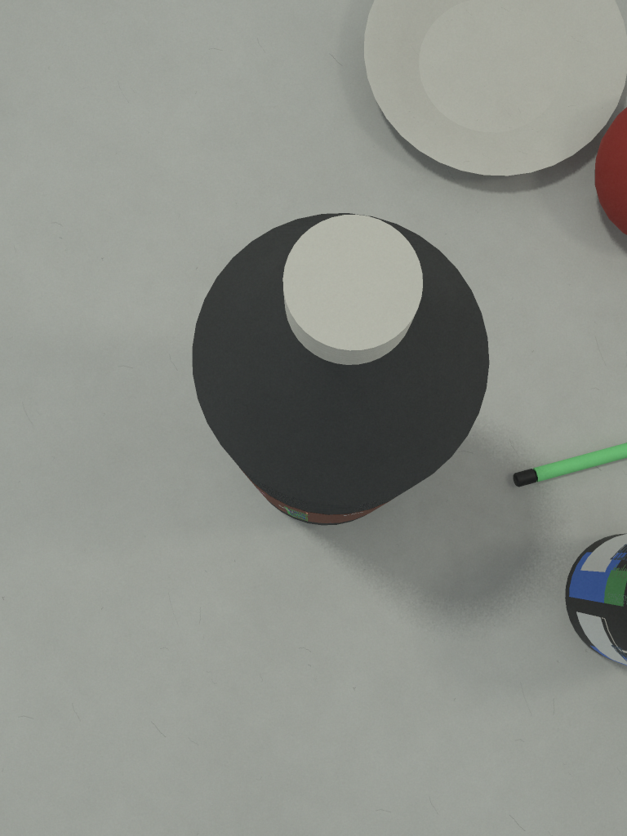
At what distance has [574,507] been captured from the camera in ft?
1.666

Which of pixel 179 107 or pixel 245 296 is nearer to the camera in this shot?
pixel 245 296

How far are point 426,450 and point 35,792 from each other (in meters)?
0.335

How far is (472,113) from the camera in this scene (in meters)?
0.534

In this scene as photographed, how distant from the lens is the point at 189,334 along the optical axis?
20.46 inches

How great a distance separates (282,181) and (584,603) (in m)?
0.276

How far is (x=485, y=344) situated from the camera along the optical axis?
280mm

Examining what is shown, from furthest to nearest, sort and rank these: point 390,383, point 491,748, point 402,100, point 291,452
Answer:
point 402,100
point 491,748
point 291,452
point 390,383

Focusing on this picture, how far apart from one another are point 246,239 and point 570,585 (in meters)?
0.253

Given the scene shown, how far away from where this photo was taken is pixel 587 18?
53.2 centimetres

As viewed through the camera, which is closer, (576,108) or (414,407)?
(414,407)

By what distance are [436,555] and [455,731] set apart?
0.091m

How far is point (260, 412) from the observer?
0.253m

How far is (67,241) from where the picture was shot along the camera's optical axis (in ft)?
1.727

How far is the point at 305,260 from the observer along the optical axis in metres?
0.204

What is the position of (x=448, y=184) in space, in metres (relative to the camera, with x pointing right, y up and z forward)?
(0.076, 0.130, 0.532)

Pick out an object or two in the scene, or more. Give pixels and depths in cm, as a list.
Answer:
- bottle (340,363): 21.7 cm

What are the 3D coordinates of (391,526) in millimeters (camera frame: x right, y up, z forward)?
(41, -57, 506)
